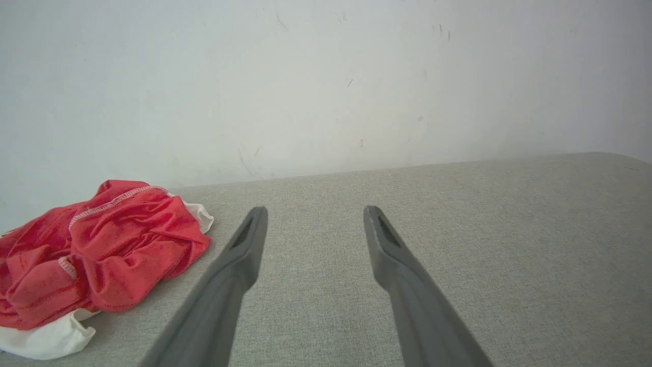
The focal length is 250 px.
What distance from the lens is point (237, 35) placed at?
1.340 feet

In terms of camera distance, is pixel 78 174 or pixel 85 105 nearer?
pixel 85 105

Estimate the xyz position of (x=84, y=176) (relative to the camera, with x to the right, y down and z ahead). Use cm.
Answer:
(-53.0, -3.9, 52.8)

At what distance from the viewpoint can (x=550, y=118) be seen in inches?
21.69

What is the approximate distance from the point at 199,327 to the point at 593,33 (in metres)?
0.767

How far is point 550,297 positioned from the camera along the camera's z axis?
0.214 meters

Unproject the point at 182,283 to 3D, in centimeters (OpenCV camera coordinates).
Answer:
(-14.3, 8.9, 24.7)

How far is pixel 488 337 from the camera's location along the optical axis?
193 mm

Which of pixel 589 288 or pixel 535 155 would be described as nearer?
pixel 589 288

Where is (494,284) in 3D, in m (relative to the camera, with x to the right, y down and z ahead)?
(0.159, 0.085, 0.229)

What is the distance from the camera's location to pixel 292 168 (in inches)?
22.24

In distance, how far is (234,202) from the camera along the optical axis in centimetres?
36.5

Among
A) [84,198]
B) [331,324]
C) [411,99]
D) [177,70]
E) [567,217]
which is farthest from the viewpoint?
[84,198]

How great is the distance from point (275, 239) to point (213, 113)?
0.323m

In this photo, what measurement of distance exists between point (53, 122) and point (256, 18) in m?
0.445

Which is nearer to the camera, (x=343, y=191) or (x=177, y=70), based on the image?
(x=343, y=191)

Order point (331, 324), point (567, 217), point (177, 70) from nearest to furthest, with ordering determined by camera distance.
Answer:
point (331, 324)
point (567, 217)
point (177, 70)

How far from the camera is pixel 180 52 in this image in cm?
41.4

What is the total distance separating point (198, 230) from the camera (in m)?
0.281

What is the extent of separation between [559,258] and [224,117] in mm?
545

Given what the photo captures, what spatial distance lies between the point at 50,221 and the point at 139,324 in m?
0.170

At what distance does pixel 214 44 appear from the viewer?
0.412 meters

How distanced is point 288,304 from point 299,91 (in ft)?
1.259
